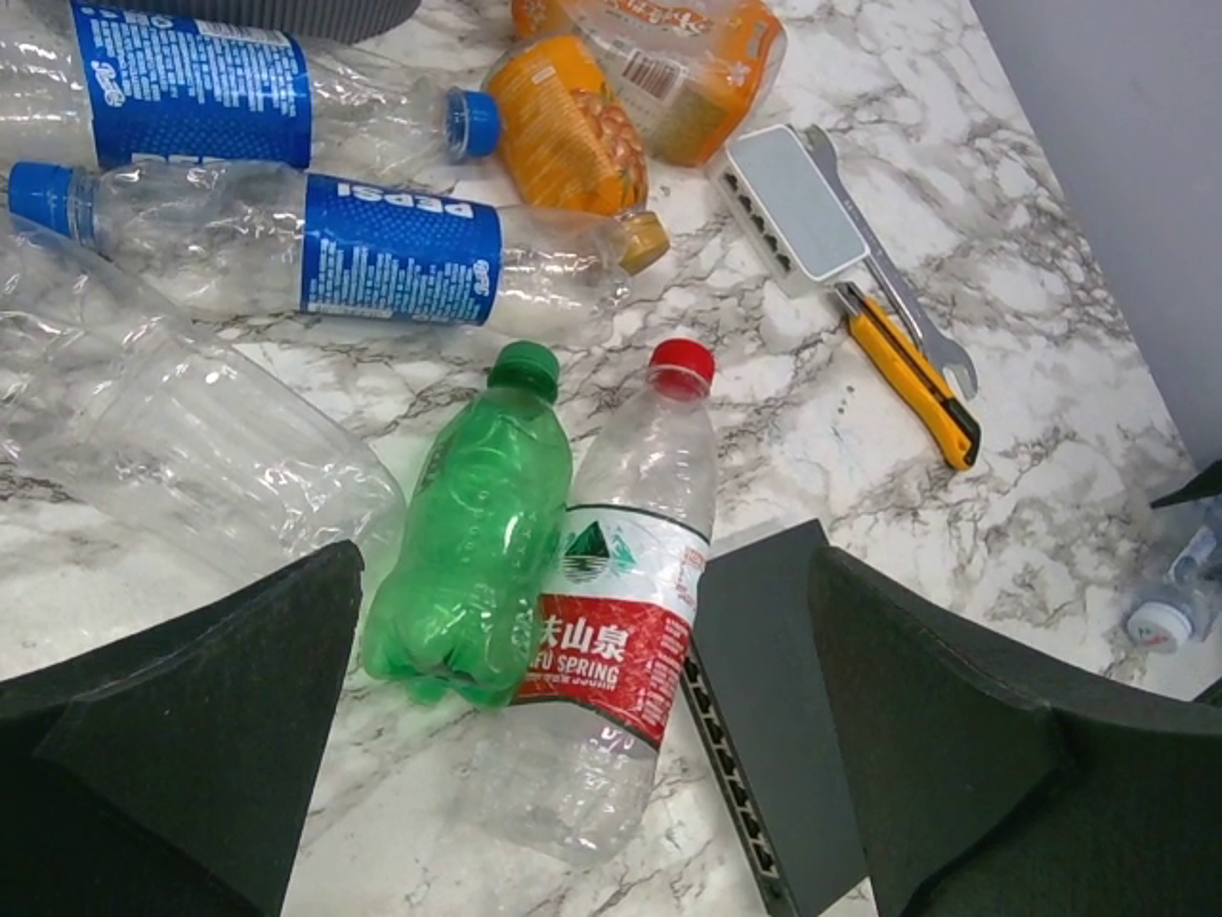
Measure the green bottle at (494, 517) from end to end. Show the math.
Physical size ≈ 15.9 cm
Edges: (426, 702), (555, 355)
Size in the image = √((555 − 426)² + (702 − 355)²) = 370 px
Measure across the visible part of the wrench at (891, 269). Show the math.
Physical size ≈ 21.6 cm
Edges: (806, 137), (972, 396)
Size in the image = √((972 − 806)² + (396 − 137)²) = 308 px
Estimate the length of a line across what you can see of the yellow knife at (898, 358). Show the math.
Physical size ≈ 14.2 cm
Edges: (841, 283), (975, 459)
Size in the image = √((975 − 841)² + (459 − 283)²) = 221 px
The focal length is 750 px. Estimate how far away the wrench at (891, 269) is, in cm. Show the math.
Depth = focal length × physical size / size in the image = 750 × 21.6 / 308 = 52.6 cm
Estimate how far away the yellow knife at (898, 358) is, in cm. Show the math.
Depth = focal length × physical size / size in the image = 750 × 14.2 / 221 = 48.2 cm
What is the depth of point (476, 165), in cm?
38.5
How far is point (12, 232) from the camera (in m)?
0.254
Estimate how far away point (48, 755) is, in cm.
6.7
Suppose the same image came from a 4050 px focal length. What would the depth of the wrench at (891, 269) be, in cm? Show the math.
Depth = focal length × physical size / size in the image = 4050 × 21.6 / 308 = 284.0 cm
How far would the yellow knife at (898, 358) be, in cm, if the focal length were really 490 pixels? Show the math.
Depth = focal length × physical size / size in the image = 490 × 14.2 / 221 = 31.5 cm
